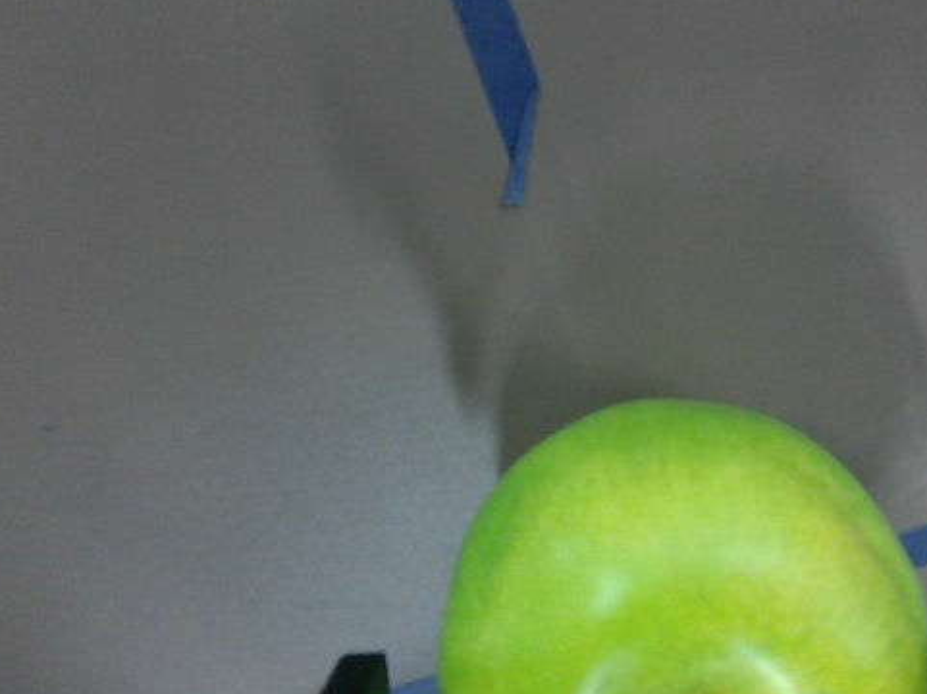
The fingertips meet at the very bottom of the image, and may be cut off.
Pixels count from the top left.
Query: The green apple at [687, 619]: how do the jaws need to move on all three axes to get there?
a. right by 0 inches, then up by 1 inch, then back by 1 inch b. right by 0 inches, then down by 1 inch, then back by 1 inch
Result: a
